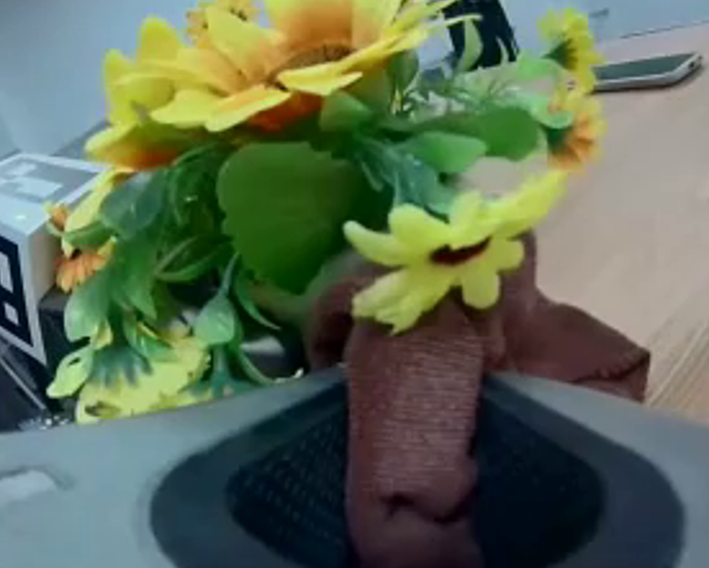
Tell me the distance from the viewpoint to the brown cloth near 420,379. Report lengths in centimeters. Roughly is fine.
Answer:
8
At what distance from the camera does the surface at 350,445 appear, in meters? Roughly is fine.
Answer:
0.09
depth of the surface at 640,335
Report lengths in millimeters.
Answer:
127
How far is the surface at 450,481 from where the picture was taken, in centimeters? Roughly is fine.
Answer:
9
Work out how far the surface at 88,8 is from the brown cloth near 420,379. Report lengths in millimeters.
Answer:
3506
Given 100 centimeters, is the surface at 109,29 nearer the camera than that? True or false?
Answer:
False
